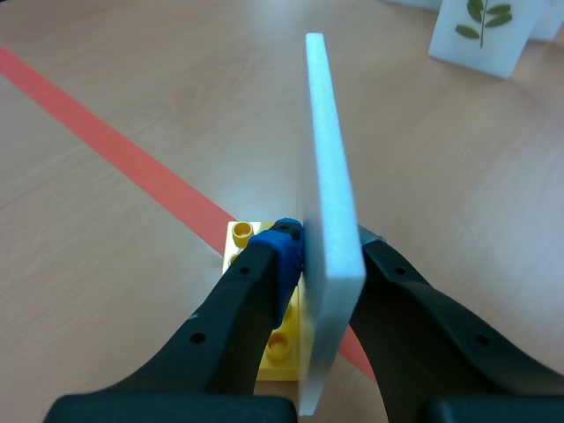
Straight-line distance, point x=405, y=92 to the upright white card @ x=330, y=159: 20.1 centimeters.
In camera coordinates, the upright white card @ x=330, y=159 has a depth of 7.6 centimeters.
Point x=21, y=329 sits 15.9 centimeters from the camera.
Looking at point x=144, y=247 and point x=405, y=92, the one further back is point x=405, y=92.
The 3D distance between point x=500, y=276 and point x=144, y=247 comes to 17.6 centimeters.
In terms of distance to the camera, between point x=500, y=276 and point x=515, y=42 the larger belongs to point x=515, y=42.
